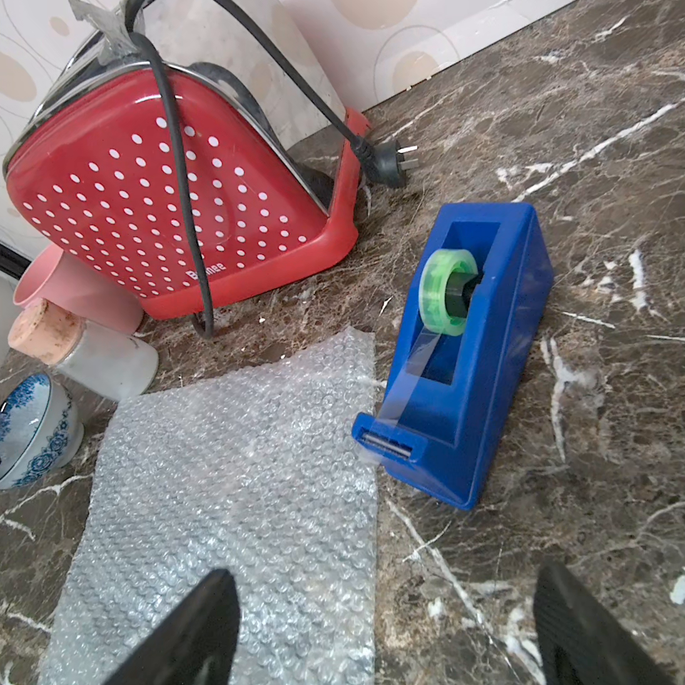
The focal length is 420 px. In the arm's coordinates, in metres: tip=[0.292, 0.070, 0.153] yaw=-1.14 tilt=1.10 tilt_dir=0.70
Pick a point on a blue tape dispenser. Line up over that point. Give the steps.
Blue tape dispenser: at (456, 355)
Going straight down, the gripper lands at: (526, 616)
Gap right in the picture ≈ -0.005 m
Gap up in the picture ≈ 0.110 m
Picture right, in the arm's axes = (cos(yaw), sin(yaw)) = (cos(-1.14), sin(-1.14)) = (0.418, -0.909)
Picture up, in the arm's axes = (-sin(yaw), cos(yaw)) = (0.909, 0.418)
Move = gap right × picture right + gap up × picture up = -0.005 × (0.418, -0.909) + 0.110 × (0.909, 0.418) = (0.098, 0.051) m
New position = tip + move = (0.292, 0.070) + (0.098, 0.051) = (0.390, 0.121) m
Length of the move = √(0.098² + 0.051²) = 0.110 m
Lined up before the move (within 0.02 m)? 0.110 ≥ 0.02, so no
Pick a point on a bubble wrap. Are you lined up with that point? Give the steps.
Bubble wrap: at (234, 482)
Going straight down, the gripper lands at: (526, 616)
Gap right in the picture ≈ -0.208 m
Gap up in the picture ≈ 0.087 m
Picture right, in the arm's axes = (cos(yaw), sin(yaw)) = (cos(-1.14), sin(-1.14)) = (0.418, -0.909)
Picture up, in the arm's axes = (-sin(yaw), cos(yaw)) = (0.909, 0.418)
Move = gap right × picture right + gap up × picture up = -0.208 × (0.418, -0.909) + 0.087 × (0.909, 0.418) = (-0.008, 0.225) m
New position = tip + move = (0.292, 0.070) + (-0.008, 0.225) = (0.284, 0.295) m
Length of the move = √((-0.008)² + 0.225²) = 0.225 m
Lined up (within 0.02 m)? 0.225 ≥ 0.02, so no
